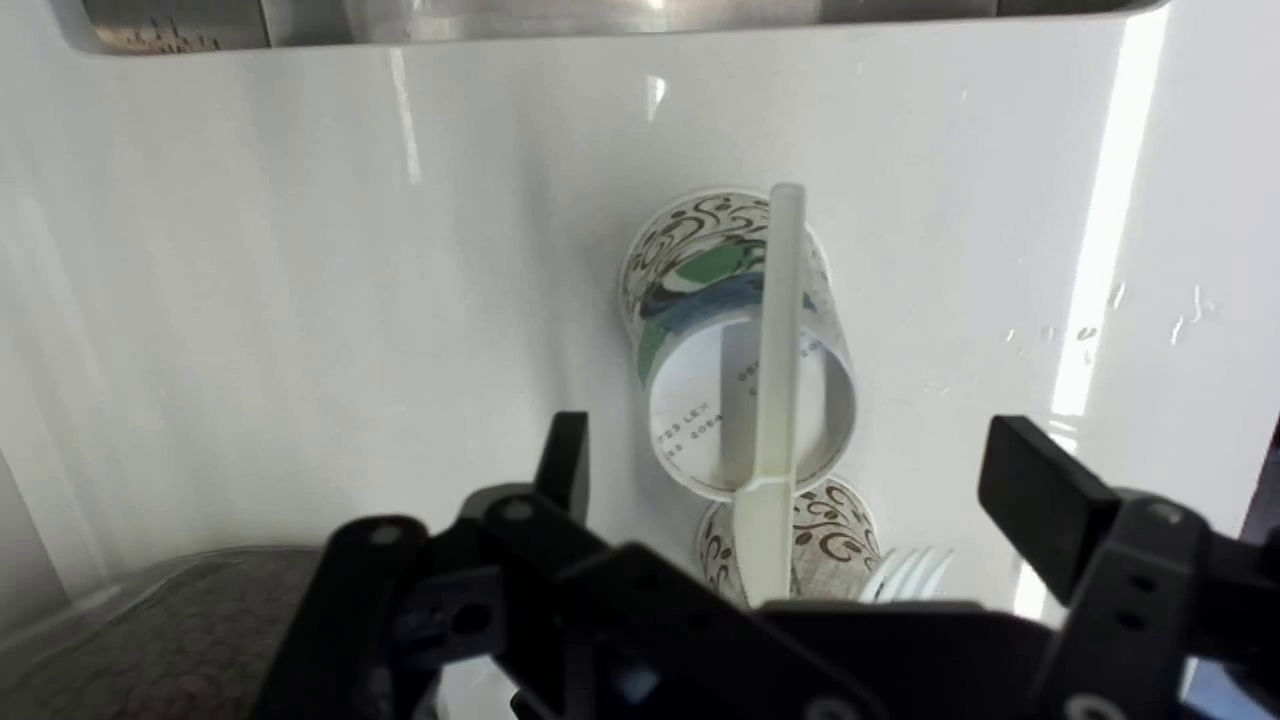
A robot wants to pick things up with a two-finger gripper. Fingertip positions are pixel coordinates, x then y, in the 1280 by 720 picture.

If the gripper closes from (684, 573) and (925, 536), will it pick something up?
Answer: No

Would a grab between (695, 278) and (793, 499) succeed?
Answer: No

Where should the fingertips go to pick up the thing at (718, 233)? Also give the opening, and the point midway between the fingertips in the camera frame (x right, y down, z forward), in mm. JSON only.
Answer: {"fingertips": [[616, 420], [875, 339]], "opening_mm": 85, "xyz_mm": [30, 6, 231]}

